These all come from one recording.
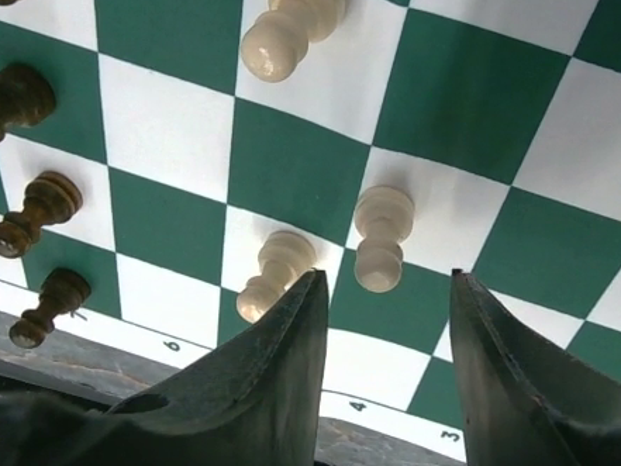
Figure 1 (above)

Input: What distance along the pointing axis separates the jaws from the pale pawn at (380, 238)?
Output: 1.3 centimeters
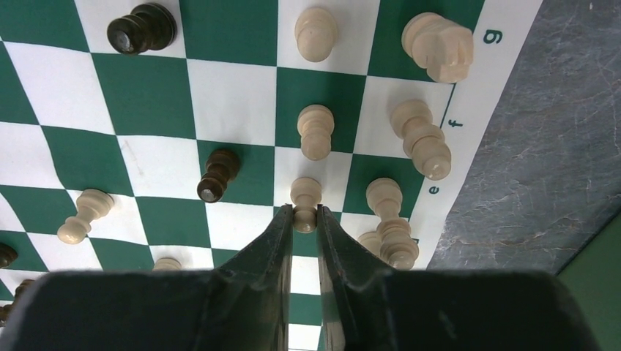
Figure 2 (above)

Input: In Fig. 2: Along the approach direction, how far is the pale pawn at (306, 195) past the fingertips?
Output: 0.8 centimeters
